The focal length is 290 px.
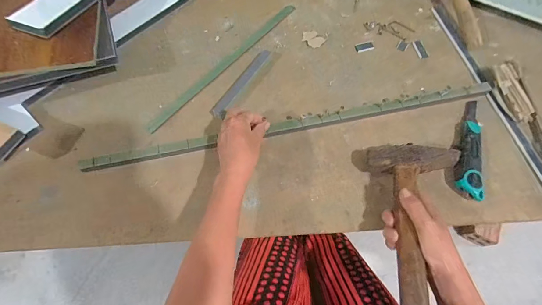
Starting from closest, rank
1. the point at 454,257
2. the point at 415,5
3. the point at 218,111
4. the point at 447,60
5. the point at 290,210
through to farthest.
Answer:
the point at 454,257
the point at 290,210
the point at 218,111
the point at 447,60
the point at 415,5

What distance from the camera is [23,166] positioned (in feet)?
1.508

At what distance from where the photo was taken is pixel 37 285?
2.966ft

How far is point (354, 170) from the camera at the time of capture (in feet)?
1.527

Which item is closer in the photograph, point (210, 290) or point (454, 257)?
point (210, 290)

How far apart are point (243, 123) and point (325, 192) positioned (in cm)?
16.6

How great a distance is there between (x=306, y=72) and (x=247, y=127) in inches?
8.02

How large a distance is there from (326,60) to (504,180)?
0.361 meters

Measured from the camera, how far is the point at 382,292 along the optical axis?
18.19 inches

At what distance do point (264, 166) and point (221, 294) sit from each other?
20.8cm

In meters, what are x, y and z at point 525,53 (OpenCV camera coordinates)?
(0.488, -0.190, 0.562)

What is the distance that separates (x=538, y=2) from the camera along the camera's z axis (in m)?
0.613

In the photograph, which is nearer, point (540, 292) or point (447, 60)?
point (447, 60)

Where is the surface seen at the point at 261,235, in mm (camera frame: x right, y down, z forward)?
(-14, 119, 420)

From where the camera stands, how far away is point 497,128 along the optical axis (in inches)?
19.91

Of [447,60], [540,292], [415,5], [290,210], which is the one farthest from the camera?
[540,292]

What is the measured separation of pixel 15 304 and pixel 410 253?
3.782 feet

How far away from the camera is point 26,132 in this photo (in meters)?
0.473

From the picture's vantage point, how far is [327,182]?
0.461 m

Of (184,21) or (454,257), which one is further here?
(184,21)

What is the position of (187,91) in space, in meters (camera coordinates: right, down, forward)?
(-0.152, -0.111, 0.534)

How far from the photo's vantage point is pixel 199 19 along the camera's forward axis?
61.3 cm

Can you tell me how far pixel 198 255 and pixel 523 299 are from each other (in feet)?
3.666
